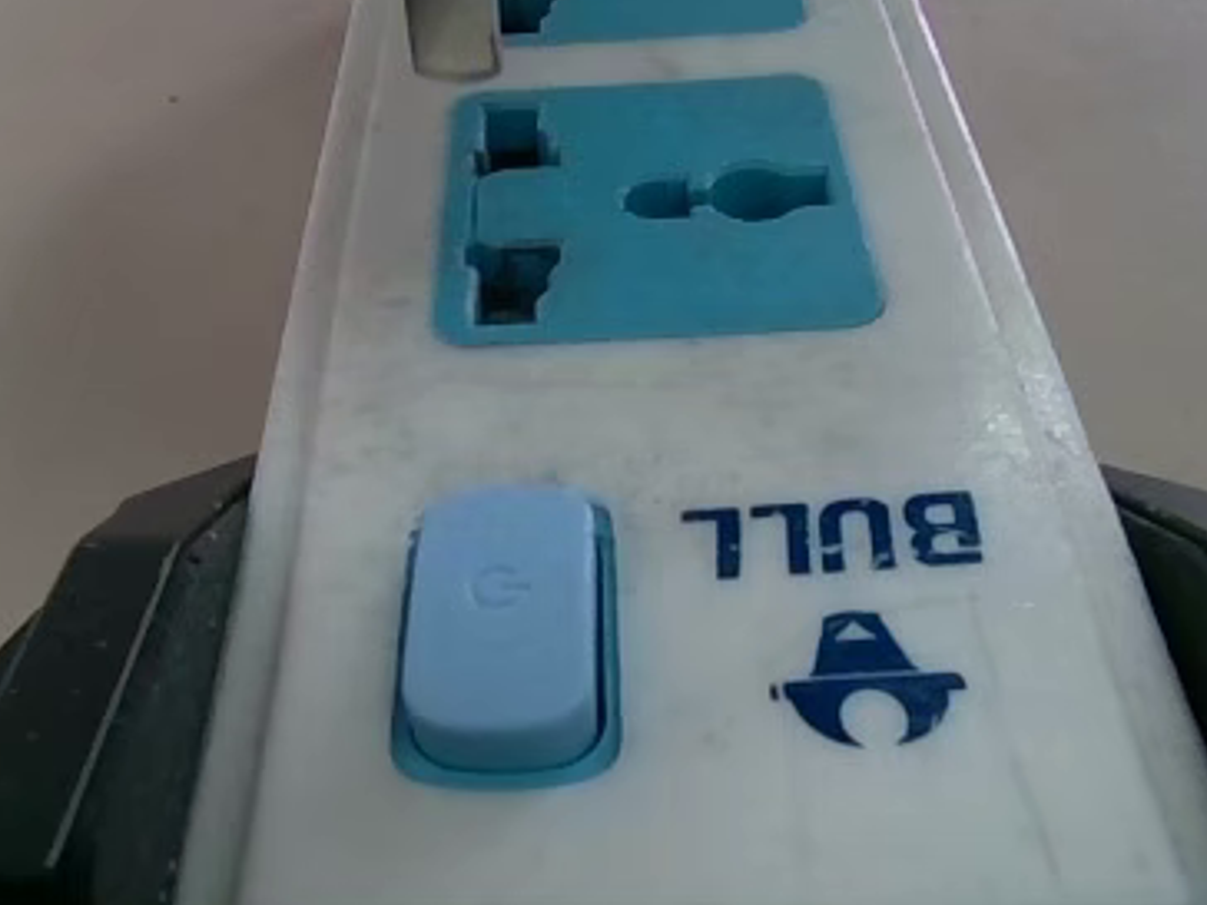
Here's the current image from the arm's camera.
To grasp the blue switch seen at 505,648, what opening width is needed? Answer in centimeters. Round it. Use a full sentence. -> The width across the blue switch seen at 505,648 works out to 1 cm.
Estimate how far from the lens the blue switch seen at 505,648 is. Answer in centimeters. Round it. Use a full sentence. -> Measured from the camera, the blue switch seen at 505,648 is 7 cm away.
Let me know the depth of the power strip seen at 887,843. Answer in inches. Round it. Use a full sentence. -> From the lens, the power strip seen at 887,843 is about 3 in away.
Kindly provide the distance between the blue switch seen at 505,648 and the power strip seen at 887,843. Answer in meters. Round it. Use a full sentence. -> Measured in 3D, the distance from the blue switch seen at 505,648 to the power strip seen at 887,843 is 0.02 m.
